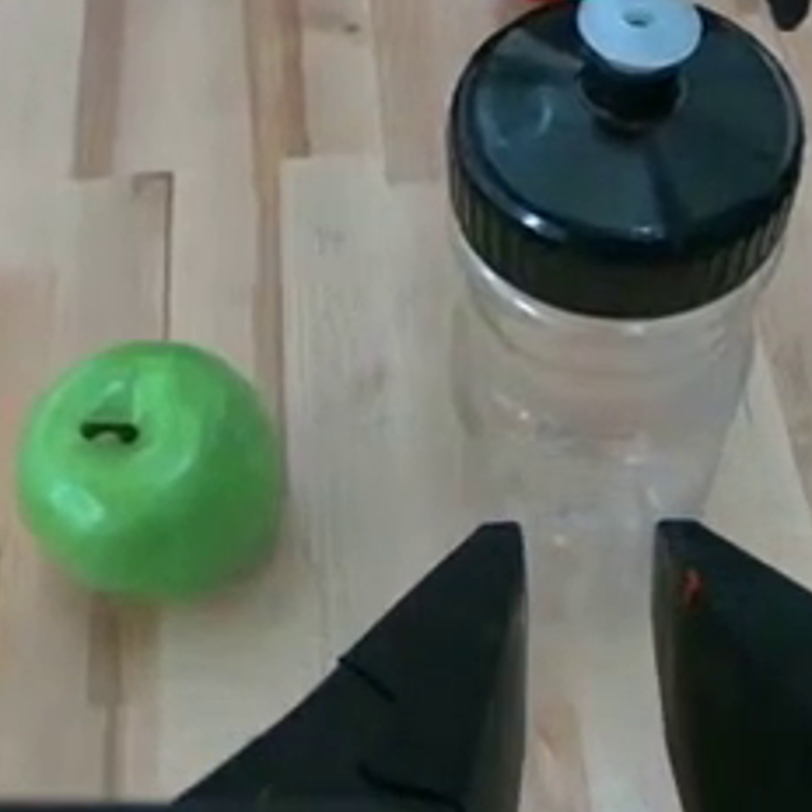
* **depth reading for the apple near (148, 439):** 0.331m
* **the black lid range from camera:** 0.197m
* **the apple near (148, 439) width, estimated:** 0.076m
